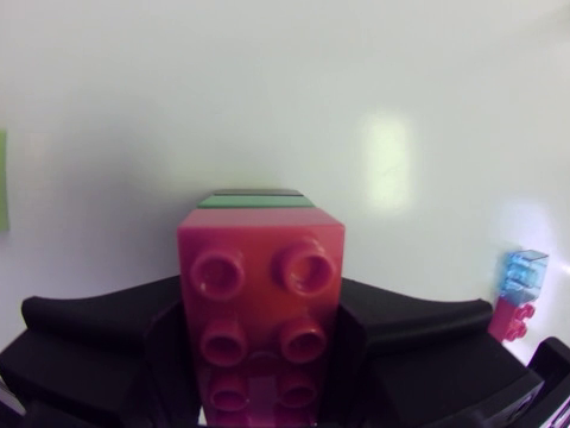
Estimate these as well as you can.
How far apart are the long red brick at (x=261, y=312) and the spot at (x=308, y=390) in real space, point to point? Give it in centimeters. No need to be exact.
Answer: 3 cm
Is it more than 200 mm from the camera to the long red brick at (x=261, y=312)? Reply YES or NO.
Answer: NO
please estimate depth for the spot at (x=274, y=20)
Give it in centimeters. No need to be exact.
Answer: 10 cm
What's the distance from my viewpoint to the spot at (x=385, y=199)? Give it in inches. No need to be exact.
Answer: 5 in
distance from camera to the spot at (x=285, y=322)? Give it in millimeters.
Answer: 63 mm
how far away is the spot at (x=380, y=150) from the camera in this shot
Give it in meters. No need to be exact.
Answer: 0.11 m
